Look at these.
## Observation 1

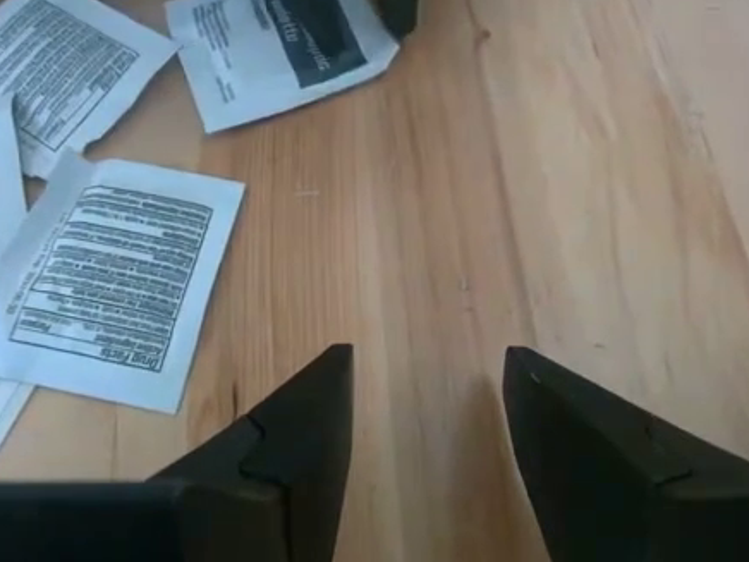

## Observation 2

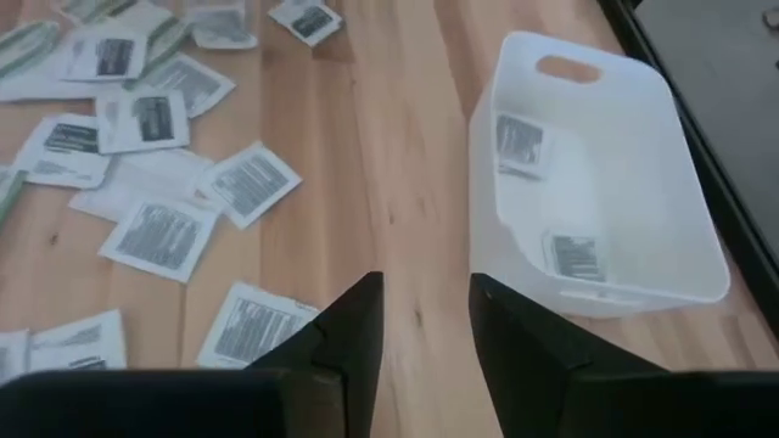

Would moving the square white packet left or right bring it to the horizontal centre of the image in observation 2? Right
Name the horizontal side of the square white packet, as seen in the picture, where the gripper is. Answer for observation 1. Right
